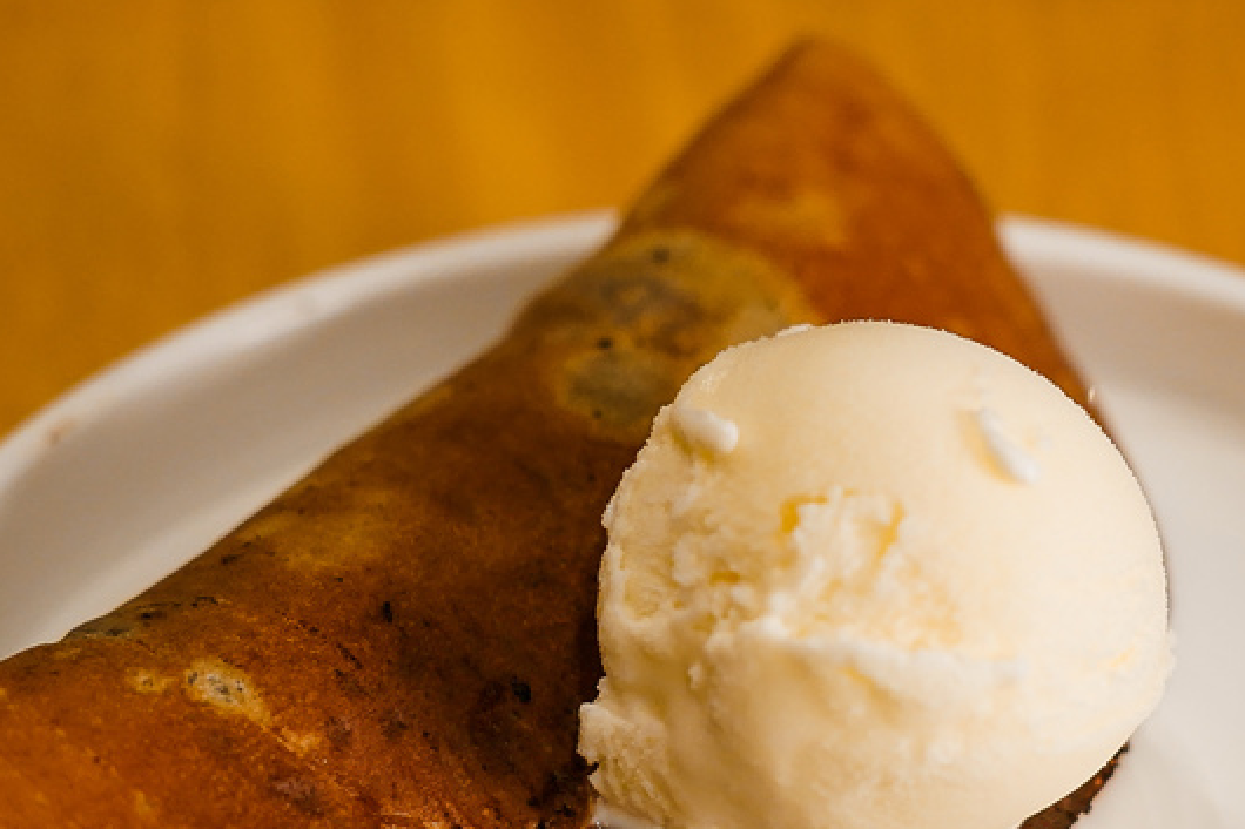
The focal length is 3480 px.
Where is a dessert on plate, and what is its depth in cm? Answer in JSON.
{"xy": [445, 686], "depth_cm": 35.9}
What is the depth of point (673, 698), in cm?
35.1
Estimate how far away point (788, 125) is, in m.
0.429
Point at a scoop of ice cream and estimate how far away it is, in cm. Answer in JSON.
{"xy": [865, 611], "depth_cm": 33.9}
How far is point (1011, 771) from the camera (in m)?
0.345
